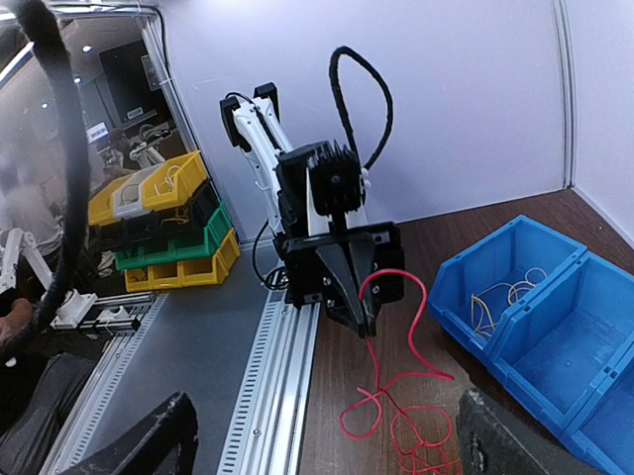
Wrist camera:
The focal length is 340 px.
Which is more close to camera, point (46, 389) or point (534, 248)? point (534, 248)
Which is more close to camera, point (191, 76) or point (292, 444)? point (292, 444)
Which is more close to camera, point (106, 375) or point (425, 173)? point (106, 375)
What distance is there between point (534, 248) and point (425, 173) in mm? 383
